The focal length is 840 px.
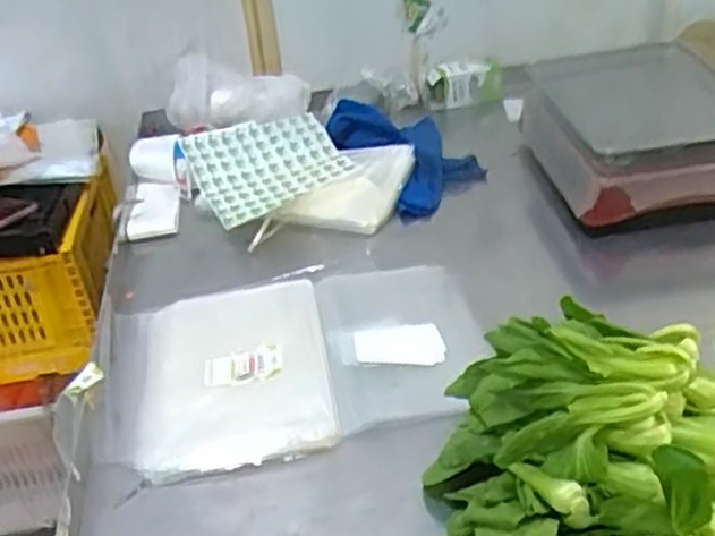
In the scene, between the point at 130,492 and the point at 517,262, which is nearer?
the point at 130,492

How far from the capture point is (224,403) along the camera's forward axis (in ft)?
2.690

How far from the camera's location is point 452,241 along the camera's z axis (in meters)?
1.040

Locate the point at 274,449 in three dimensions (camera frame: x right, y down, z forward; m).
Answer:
(-0.075, 0.166, 0.771)

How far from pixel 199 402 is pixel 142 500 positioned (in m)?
0.112

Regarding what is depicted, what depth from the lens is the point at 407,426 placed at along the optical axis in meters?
0.779

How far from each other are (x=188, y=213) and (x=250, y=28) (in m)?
0.585

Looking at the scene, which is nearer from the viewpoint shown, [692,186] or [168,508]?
[168,508]

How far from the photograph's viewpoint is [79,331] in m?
1.319

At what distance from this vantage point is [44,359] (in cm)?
134.8

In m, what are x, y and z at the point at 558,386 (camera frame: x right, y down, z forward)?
(0.150, 0.089, 0.618)

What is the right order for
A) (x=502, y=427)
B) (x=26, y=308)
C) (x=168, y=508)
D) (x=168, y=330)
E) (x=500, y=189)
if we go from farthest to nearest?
(x=26, y=308) → (x=500, y=189) → (x=168, y=330) → (x=168, y=508) → (x=502, y=427)

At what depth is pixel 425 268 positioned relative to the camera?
101.3 centimetres

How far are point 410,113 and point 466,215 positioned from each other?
32.4cm

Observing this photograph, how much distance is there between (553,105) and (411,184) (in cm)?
24.2

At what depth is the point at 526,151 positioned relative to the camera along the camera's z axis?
1253 mm

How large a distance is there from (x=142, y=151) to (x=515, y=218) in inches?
23.09

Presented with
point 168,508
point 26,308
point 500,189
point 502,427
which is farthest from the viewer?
point 26,308

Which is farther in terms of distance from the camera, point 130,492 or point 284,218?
point 284,218

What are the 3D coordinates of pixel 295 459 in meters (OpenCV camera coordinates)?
(-0.057, 0.175, 0.767)

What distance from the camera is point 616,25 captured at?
1533 mm

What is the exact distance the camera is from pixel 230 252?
1084 mm

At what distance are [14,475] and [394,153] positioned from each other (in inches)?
31.79
